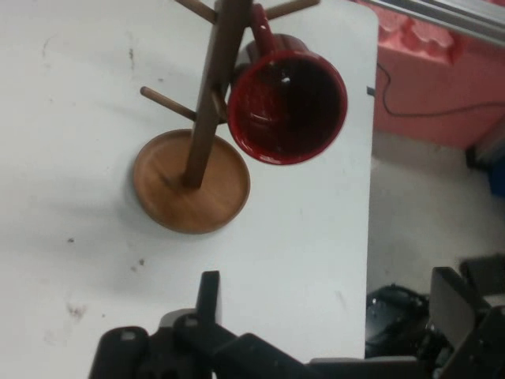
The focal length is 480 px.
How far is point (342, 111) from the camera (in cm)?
39.2
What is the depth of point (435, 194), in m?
1.418
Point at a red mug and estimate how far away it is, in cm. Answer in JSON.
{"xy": [288, 98], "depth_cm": 47.6}
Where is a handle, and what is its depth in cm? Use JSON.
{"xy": [263, 37], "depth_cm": 37.6}
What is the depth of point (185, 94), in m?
0.688
